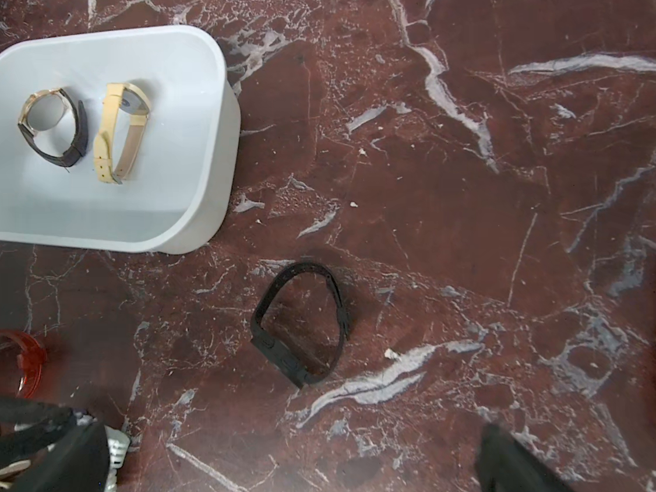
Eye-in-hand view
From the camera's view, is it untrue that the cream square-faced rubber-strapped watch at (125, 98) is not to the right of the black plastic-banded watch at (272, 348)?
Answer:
no
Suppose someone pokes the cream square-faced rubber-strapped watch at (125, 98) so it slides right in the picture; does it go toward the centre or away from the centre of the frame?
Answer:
toward the centre
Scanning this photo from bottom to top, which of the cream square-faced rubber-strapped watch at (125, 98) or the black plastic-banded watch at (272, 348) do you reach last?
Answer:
the cream square-faced rubber-strapped watch
